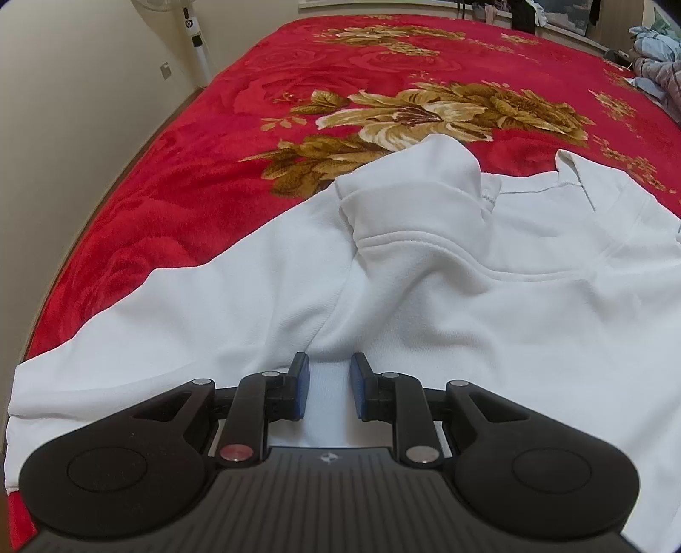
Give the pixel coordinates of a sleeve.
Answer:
(284, 276)

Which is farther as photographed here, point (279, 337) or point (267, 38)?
point (267, 38)

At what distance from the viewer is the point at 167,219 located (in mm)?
246

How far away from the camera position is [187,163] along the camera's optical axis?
0.30 meters

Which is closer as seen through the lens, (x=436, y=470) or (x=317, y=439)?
(x=436, y=470)

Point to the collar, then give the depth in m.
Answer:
[574,179], 0.234 m

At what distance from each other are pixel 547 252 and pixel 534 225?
0.092ft

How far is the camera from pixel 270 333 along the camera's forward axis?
6.15 inches

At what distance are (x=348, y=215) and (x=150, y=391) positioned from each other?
150 millimetres

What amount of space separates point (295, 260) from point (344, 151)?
0.16m

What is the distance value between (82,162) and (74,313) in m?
1.17

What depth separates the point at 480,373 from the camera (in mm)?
143

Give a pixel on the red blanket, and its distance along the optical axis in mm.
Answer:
[191,149], 323 mm

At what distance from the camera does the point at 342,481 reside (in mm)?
53

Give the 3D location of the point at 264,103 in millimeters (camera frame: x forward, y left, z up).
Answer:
(380, 94, 251)

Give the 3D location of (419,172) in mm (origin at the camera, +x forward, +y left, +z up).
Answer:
(174, -51, 66)

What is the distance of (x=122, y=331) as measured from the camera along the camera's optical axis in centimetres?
17.2

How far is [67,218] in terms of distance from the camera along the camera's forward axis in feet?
2.85

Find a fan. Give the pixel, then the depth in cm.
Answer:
[194, 30], 115.6 cm

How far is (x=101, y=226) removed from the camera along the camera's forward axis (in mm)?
270

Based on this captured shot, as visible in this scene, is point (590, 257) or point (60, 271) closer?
point (590, 257)
